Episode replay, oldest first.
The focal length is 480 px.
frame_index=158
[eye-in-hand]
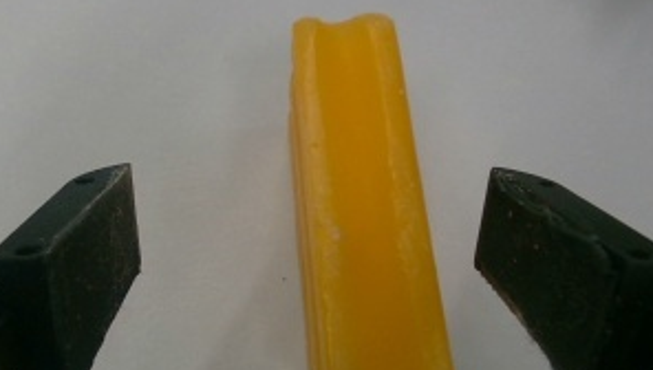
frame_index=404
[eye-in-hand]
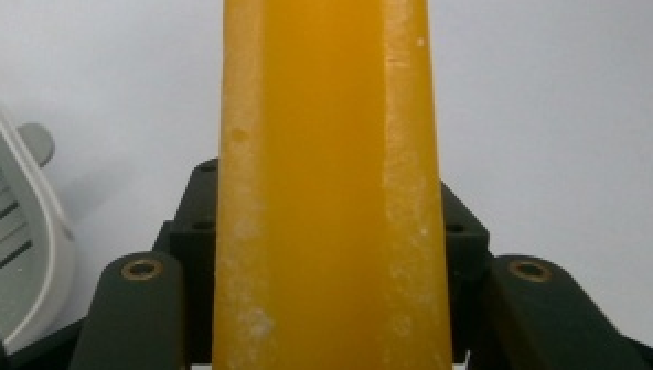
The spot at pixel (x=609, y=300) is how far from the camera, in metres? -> 0.238 metres.
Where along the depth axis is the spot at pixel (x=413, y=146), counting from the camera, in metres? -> 0.079 metres.
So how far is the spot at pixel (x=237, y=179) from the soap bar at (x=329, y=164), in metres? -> 0.015 metres.
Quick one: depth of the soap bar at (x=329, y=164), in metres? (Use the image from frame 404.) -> 0.076 metres.
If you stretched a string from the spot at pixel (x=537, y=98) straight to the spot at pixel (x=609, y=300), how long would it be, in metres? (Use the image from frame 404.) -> 0.110 metres.
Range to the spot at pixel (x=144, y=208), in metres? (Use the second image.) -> 0.215 metres.
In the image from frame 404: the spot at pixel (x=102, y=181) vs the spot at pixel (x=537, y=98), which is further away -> The spot at pixel (x=537, y=98).
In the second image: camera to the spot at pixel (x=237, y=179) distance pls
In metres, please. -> 0.075 metres.
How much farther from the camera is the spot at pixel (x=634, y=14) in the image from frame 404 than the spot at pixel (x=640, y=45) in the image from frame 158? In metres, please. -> 0.075 metres.
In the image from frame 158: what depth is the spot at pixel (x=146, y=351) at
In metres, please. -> 0.167 metres.
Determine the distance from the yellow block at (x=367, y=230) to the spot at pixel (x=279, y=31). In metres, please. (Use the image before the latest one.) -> 0.128 metres.
